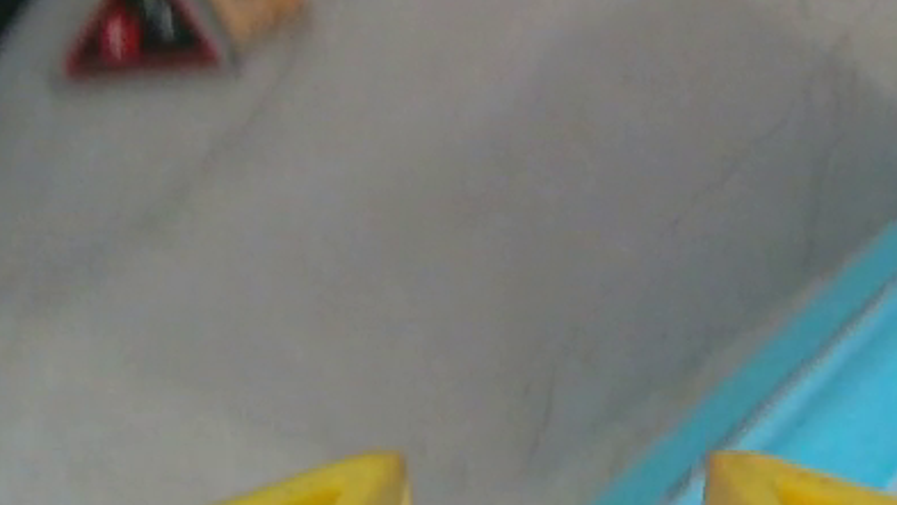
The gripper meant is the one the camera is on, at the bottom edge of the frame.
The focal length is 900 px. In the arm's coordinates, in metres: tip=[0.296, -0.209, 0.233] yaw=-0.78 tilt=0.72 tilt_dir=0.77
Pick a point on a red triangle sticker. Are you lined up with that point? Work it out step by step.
Red triangle sticker: pixel (140, 30)
Going straight down, the gripper lands at: (541, 436)
Offset right in the picture ~ -0.144 m
Offset up in the picture ~ 0.140 m
Picture right, in the arm's axes = (cos(yaw), sin(yaw)) = (cos(-0.78), sin(-0.78)) = (0.711, -0.703)
Picture up, in the arm's axes = (-sin(yaw), cos(yaw)) = (0.703, 0.711)
Move = offset right * picture right + offset up * picture up = -0.144 * (0.711, -0.703) + 0.140 * (0.703, 0.711) = (-0.004, 0.201) m
Target = tip + move = (0.296, -0.209) + (-0.004, 0.201) = (0.292, -0.008) m
Distance to move = sqrt((-0.004)**2 + 0.201**2) = 0.201 m
Lined up (within 0.02 m)? 0.201 >= 0.02, so no
